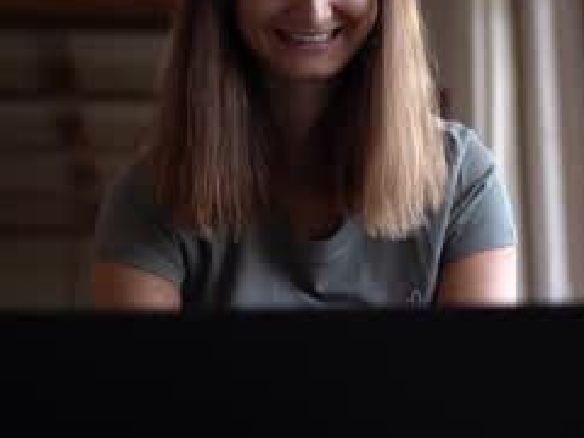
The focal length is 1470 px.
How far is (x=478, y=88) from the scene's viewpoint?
10.8 ft

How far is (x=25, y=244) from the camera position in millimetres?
9031

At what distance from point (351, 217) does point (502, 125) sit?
1908 millimetres

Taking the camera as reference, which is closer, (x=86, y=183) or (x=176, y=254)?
(x=176, y=254)

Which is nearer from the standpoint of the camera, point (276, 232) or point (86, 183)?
point (276, 232)

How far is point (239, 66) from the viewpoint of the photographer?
4.60ft

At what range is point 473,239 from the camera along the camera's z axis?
138cm

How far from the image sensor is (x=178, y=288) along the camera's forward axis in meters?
1.36

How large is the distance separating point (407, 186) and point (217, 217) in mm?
173

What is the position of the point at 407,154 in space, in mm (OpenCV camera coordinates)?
(104, -58, 1319)

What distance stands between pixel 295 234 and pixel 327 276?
2.2 inches

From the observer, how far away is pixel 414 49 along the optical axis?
54.2 inches

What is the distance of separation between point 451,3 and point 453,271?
2.58 meters

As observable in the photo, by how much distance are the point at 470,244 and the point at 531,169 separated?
188 cm

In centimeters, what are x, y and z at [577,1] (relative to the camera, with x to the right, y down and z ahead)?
(64, -49, 330)

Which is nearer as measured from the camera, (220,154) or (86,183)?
(220,154)

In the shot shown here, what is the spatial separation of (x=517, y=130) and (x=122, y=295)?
2.10m

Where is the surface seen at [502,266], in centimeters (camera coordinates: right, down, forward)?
(20, 4, 138)

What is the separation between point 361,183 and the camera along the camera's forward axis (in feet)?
4.42

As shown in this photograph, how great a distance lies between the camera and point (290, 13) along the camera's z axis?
132 cm

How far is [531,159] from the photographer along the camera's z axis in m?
3.22
